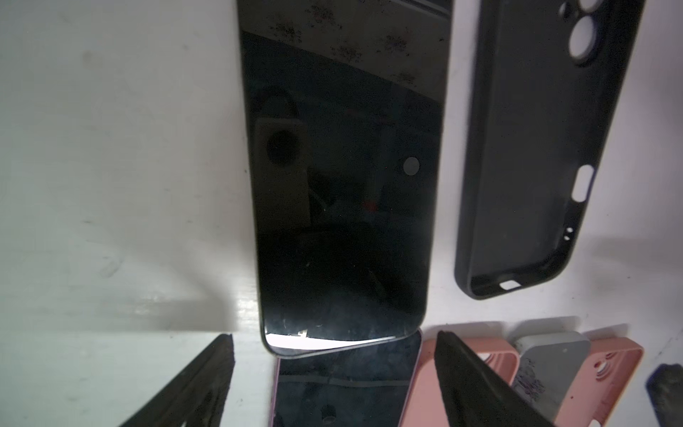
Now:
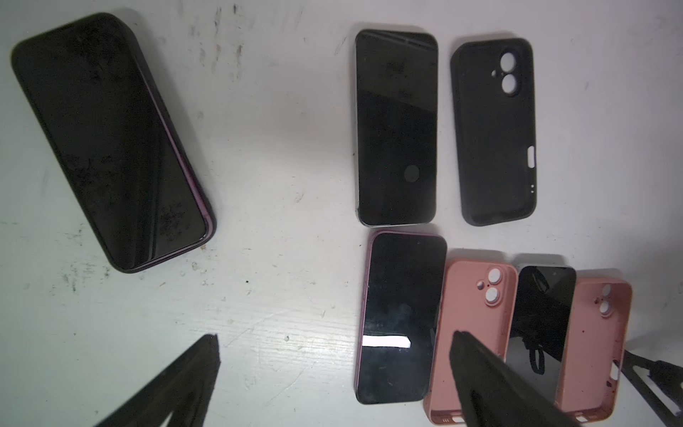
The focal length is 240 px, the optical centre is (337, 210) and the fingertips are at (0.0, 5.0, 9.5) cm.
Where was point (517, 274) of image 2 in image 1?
[517, 359]
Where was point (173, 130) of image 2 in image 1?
out of view
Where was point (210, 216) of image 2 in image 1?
out of view
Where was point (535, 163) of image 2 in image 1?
[588, 193]
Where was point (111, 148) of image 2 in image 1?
out of view
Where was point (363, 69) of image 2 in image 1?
out of view
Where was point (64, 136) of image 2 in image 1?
out of view
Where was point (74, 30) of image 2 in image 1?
out of view
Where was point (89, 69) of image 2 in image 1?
out of view
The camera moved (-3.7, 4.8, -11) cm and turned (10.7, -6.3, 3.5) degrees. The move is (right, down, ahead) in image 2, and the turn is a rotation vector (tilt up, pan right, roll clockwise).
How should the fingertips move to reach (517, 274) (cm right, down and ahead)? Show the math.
Match in image 1: (517, 359)
Lens distortion: small
Corrected for the turn = (517, 359) rotated by (-10.7, 6.3, -3.5) degrees = (610, 436)
Parallax in y = 436 - 274 = 162 px
Pixels from centre = 436 - 210 = 226 px
Depth = (focal length * move down - pixels from centre * move ahead) / parallax = (240 * 4.8 - 226 * (-11)) / 162 = (1152 - (-2486)) / 162 = 3638 / 162 = 22.5 cm
Right of the camera ≈ 16.9 cm
Down from the camera ≈ 5.6 cm
Offset = (right, down, depth) - fingertips = (16.9, 5.6, 22.5) - (0.0, 5.0, 9.5) = (16.9, 0.6, 13.0) cm
Between the fingers? no
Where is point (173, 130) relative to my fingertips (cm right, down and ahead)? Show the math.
Match in image 1: out of view, so can't triangulate
Estimated depth ≈ 17.1 cm
Right of the camera ≈ -11.7 cm
Down from the camera ≈ -5.4 cm
Offset = (right, down, depth) - fingertips = (-11.7, -5.4, 17.1) - (0.0, 5.0, 9.5) = (-11.7, -10.4, 7.6) cm
Between the fingers? no
